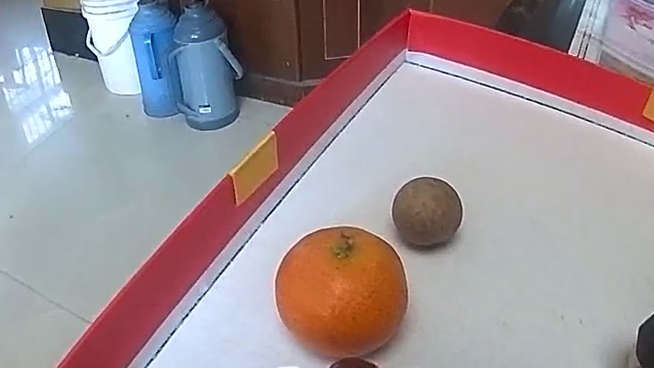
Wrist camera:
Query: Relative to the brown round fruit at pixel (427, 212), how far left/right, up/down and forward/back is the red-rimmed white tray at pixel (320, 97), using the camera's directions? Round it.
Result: 3 centimeters left / 4 centimeters up / 3 centimeters forward
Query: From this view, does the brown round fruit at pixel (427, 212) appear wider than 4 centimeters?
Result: nope
